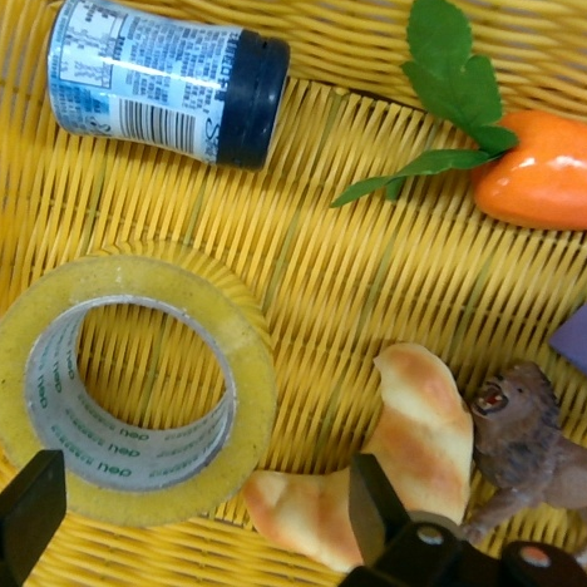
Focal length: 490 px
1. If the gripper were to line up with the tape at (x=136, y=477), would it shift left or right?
Left.
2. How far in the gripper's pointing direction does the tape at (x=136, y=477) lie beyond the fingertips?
0.036m.
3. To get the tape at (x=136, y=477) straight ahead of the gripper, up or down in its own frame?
Down.
